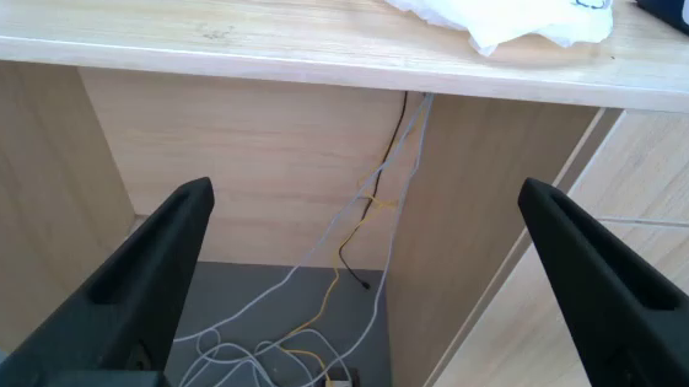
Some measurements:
**Question:** camera to the point at column 440, row 329 distance pls
A. 72.2 cm
B. 35.7 cm
**Answer:** A

**Question:** the depth at the point at column 334, row 78?
A. 16.4 cm
B. 30.1 cm
**Answer:** B

**Question:** Ranking the point at column 159, row 95 and the point at column 93, row 15 by distance from the camera, which comes out farther?
A. the point at column 159, row 95
B. the point at column 93, row 15
**Answer:** A

**Question:** For this image, is the camera closer to the point at column 267, row 281 or not, when compared with the point at column 149, row 106?
A. Yes
B. No
**Answer:** B

**Question:** Distance from the point at column 440, row 329 to the point at column 93, row 15?
A. 66.5 cm
B. 31.2 cm
**Answer:** A

**Question:** How far back from the lens is the point at column 17, row 199?
A. 30.3 cm
B. 68.4 cm
C. 45.5 cm
**Answer:** B

